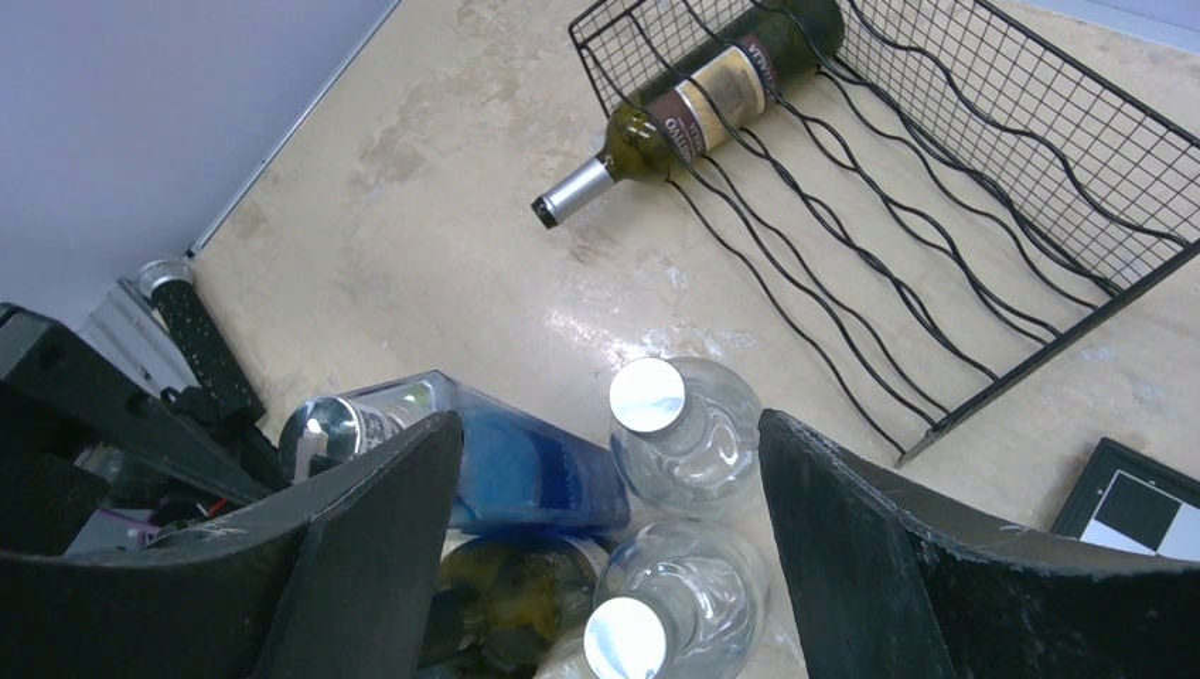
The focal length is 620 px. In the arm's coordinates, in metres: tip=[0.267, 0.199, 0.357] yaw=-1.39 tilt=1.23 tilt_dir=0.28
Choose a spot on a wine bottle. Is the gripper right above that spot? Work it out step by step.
Wine bottle: at (510, 601)
Going straight down, the gripper lands at: (715, 541)
Error right in the image ≈ -0.087 m
Error up in the image ≈ -0.031 m
Image right, in the arm's axes = (cos(yaw), sin(yaw)) = (cos(-1.39), sin(-1.39)) = (0.180, -0.984)
Image up, in the arm's axes = (-sin(yaw), cos(yaw)) = (0.984, 0.180)
Move = error right × image right + error up × image up = -0.087 × (0.180, -0.984) + (-0.031) × (0.984, 0.180) = (-0.046, 0.080) m
Target = tip + move = (0.267, 0.199) + (-0.046, 0.080) = (0.221, 0.279) m
Length of the move = √((-0.046)² + 0.080²) = 0.092 m
Lined up (within 0.02 m)? 0.092 ≥ 0.02, so no
